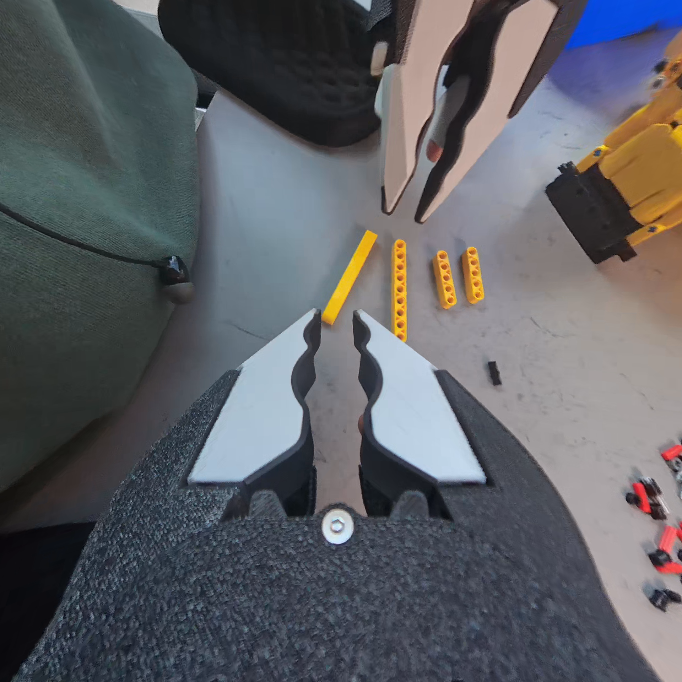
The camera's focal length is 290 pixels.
1. How do point (225,435) and point (252,64) compare, which is closer to the camera?
Point (225,435).
2. Is point (613,502) nearer than 90 mm to the camera or not?
No.
3. Please determine whether point (561,318) is closer to the camera than point (182,102).
No.
4. Could you work out the distance between point (210,99) and point (252,64) in mm?
44 mm.
5. Is point (540,117) nearer the camera than point (210,99), or is it the reverse?
Point (210,99).
